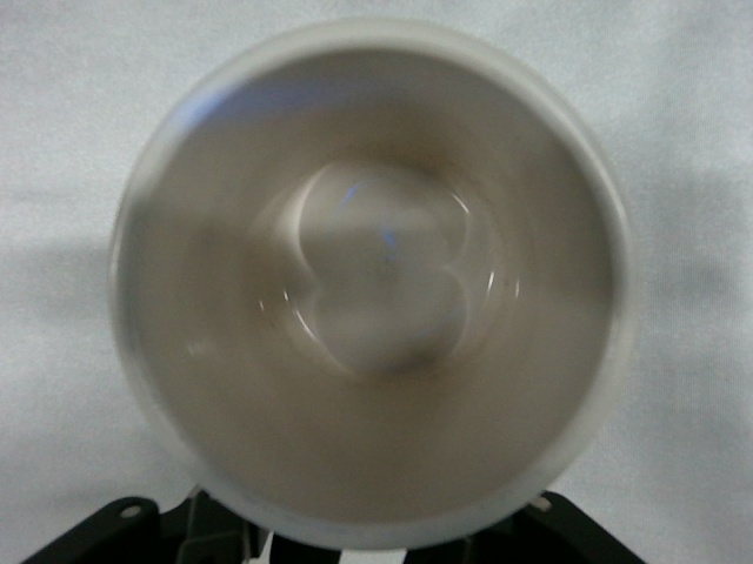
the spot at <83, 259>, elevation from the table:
0.0cm
